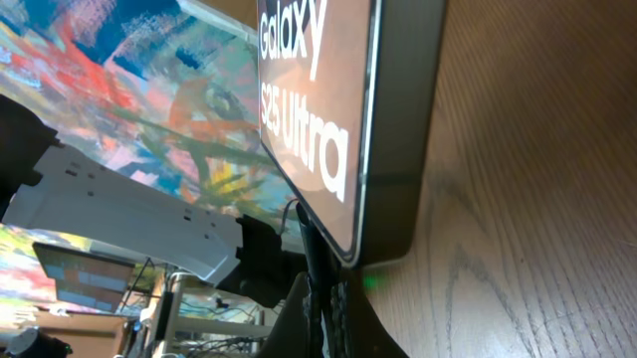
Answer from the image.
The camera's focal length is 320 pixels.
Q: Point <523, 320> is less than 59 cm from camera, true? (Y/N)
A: Y
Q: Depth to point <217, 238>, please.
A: 33.4 cm
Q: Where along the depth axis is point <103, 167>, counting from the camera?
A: 28.9 cm
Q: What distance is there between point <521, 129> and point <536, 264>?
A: 11.7 cm
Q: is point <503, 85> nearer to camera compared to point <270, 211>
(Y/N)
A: Y
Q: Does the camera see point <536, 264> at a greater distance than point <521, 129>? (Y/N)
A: N
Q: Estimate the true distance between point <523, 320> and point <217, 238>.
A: 27.8 cm
